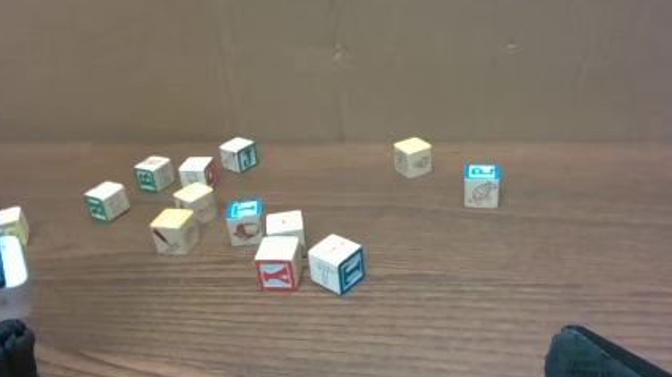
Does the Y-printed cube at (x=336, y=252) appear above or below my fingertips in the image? Above
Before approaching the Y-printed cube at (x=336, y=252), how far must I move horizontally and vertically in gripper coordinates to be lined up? Right 2.4 centimeters, down 15.2 centimeters
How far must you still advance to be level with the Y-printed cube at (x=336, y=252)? 25.2 centimeters
